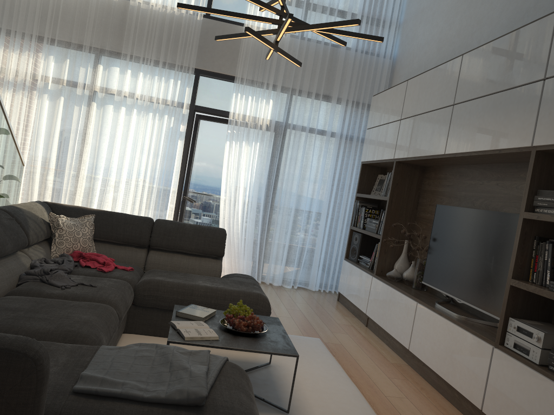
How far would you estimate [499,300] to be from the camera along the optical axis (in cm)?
312

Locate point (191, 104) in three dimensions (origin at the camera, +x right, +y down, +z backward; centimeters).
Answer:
(-106, -127, -590)

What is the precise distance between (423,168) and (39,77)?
4295 millimetres

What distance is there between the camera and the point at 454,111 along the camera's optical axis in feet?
12.1

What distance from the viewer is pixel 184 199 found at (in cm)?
616

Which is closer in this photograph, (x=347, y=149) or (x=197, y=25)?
(x=197, y=25)

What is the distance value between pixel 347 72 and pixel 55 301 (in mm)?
4497

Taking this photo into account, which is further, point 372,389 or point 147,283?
point 147,283

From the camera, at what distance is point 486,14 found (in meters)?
4.14

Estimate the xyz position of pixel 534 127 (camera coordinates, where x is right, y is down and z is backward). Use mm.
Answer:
(1481, -459, -2762)

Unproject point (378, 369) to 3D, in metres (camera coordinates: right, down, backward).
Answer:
(0.76, 1.21, -3.58)

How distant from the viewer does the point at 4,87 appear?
5317mm

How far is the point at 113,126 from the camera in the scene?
5.56 meters

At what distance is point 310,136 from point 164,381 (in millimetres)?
4586

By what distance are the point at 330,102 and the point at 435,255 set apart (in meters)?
2.66

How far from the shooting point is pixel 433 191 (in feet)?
14.8

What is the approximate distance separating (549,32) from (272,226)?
381cm

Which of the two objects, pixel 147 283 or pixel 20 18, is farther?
pixel 20 18

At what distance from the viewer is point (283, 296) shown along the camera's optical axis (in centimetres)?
549

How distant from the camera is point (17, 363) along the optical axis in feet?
4.37

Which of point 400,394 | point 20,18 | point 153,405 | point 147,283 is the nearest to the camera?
point 153,405

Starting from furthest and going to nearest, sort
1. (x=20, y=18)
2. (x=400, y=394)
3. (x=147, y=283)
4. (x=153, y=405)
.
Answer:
(x=20, y=18) > (x=147, y=283) > (x=400, y=394) > (x=153, y=405)

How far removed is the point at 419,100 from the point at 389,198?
3.18ft
